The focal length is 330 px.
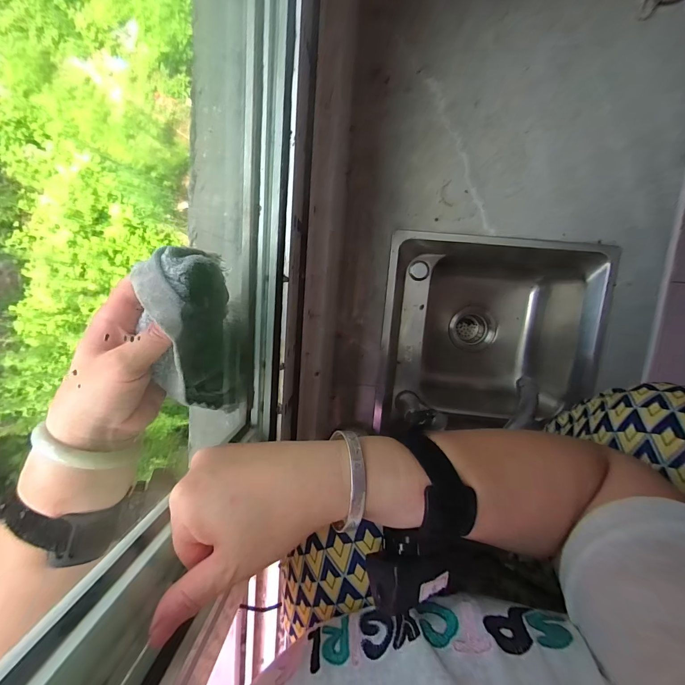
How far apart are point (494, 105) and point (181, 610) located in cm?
75.7

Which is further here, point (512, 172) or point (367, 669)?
point (512, 172)

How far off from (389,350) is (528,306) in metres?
0.371

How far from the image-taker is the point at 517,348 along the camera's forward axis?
0.777m

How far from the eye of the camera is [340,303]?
638 mm

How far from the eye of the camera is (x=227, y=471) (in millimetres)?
183

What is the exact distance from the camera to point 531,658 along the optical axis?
0.609ft

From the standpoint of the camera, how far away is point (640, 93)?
1.782ft

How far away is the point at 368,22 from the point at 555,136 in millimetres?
364

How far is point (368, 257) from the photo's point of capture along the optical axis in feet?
2.026

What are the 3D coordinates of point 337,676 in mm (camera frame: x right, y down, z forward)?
(-3, 204, 203)

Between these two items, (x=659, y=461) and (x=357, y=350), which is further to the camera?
(x=357, y=350)

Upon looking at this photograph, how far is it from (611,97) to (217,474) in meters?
0.790

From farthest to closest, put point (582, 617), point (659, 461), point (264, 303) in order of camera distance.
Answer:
point (264, 303), point (659, 461), point (582, 617)

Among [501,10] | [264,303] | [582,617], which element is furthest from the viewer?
[501,10]

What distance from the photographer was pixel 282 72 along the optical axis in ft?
1.055

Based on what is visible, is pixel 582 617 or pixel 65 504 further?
pixel 65 504

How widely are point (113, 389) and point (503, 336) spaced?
79.9 centimetres

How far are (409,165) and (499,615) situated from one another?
625 mm

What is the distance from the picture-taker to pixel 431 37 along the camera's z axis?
1.865 feet

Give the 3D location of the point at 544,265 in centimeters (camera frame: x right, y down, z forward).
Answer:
(43.6, -16.5, 71.7)

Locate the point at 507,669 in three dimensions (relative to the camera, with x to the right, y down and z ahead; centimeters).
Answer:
(9.0, 17.9, 18.3)

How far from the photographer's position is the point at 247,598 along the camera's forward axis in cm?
46.5
